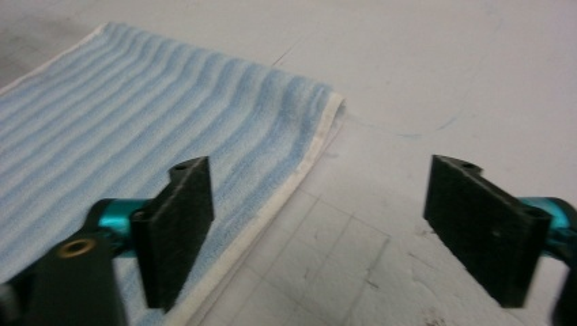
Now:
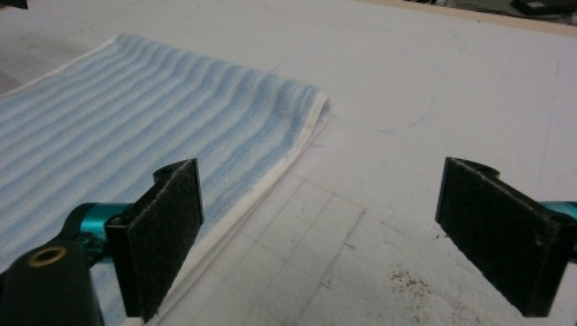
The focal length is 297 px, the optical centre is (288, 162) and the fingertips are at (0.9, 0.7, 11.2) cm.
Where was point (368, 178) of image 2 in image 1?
[391, 196]
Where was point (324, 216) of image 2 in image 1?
[341, 246]
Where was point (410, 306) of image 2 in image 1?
out of view
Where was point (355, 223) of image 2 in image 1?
[378, 255]
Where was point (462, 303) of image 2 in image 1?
out of view
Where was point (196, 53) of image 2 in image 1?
[191, 44]
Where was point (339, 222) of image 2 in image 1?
[359, 253]
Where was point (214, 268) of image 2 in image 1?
[216, 311]
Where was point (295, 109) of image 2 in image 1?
[304, 113]
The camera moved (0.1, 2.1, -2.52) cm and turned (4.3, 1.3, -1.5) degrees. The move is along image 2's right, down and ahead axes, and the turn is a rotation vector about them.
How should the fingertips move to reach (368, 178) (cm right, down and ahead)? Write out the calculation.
Same point in image 1: (391, 196)
Lens distortion: small
With the camera's turn undone = (391, 196) rotated by (-4.3, -1.3, 1.5) degrees = (383, 221)
Shift in y = 221 - 178 = 43 px
Pixels from centre = 221 - 162 = 59 px
Depth = (focal length · move down - pixels from centre · move ahead) / shift = (297 · 2.1 - 59 · (-2.52)) / 43 = (623.7 - (-148.68)) / 43 = 772.38 / 43 = 18.0 cm
Right of the camera = (x - centre x) · depth / focal length = (368 - 288) · 18.0 / 297 = 4.8 cm
Down from the camera = (y - centre y) · depth / focal length = (178 - 162) · 18.0 / 297 = 1.0 cm
From the fingertips = (right, down, depth) - fingertips = (4.8, 1.0, 18.0) - (0.9, 0.7, 11.2) = (3.9, 0.3, 6.8) cm
Would closing now pinch that exact spot? no
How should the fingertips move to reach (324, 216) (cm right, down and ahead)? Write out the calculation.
Same point in image 1: (341, 246)
Lens distortion: small
With the camera's turn undone = (341, 246) rotated by (-4.3, -1.3, 1.5) degrees = (333, 272)
Shift in y = 272 - 216 = 56 px
Pixels from centre = 272 - 162 = 110 px
Depth = (focal length · move down - pixels from centre · move ahead) / shift = (297 · 2.1 - 110 · (-2.52)) / 56 = (623.7 - (-277.2)) / 56 = 900.9 / 56 = 16.1 cm
Right of the camera = (x - centre x) · depth / focal length = (324 - 288) · 16.1 / 297 = 2.0 cm
Down from the camera = (y - centre y) · depth / focal length = (216 - 162) · 16.1 / 297 = 2.9 cm
From the fingertips = (right, down, depth) - fingertips = (2.0, 2.9, 16.1) - (0.9, 0.7, 11.2) = (1.1, 2.2, 4.9) cm
Would closing now pinch that exact spot? no
